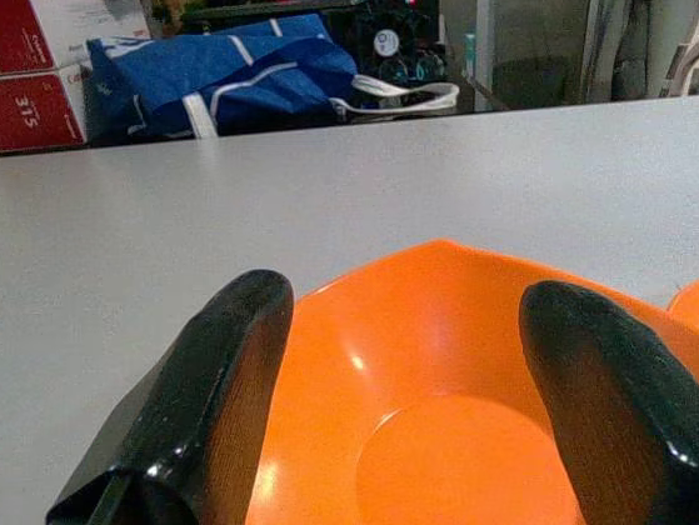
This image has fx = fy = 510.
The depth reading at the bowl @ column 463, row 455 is 20.7 centimetres.
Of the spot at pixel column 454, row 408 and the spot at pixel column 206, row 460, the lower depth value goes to the spot at pixel column 206, row 460.
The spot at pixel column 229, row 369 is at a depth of 6.8 centimetres.
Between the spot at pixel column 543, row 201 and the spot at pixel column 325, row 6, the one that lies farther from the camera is the spot at pixel column 325, row 6.
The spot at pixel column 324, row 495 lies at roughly 18.9 centimetres from the camera.
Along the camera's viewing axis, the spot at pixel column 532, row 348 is 9.9 centimetres out.
